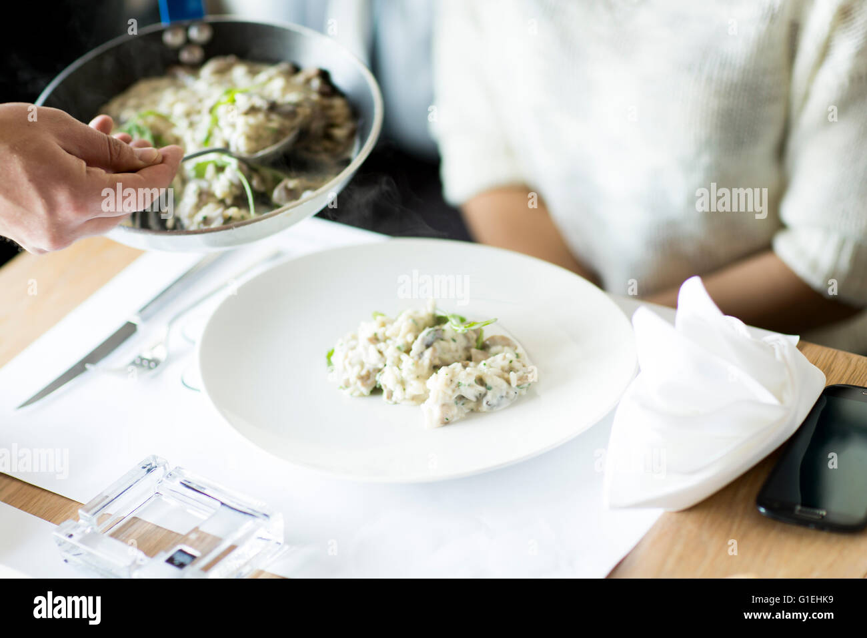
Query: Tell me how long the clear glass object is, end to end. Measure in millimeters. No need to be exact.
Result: 134
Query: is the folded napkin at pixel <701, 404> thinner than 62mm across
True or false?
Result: false
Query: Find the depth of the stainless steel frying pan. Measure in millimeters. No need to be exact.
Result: 964
